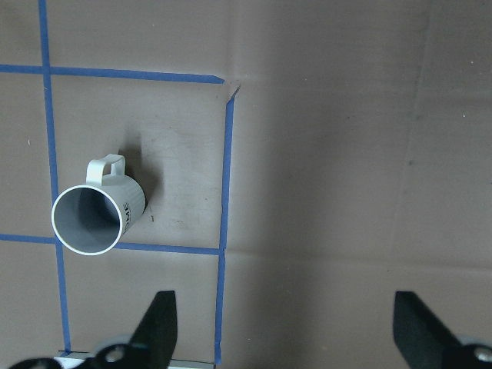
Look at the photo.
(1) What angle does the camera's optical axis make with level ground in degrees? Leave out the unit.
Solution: 75
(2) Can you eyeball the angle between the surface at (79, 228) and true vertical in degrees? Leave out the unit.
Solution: 4
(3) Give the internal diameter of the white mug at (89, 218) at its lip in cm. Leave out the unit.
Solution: 8
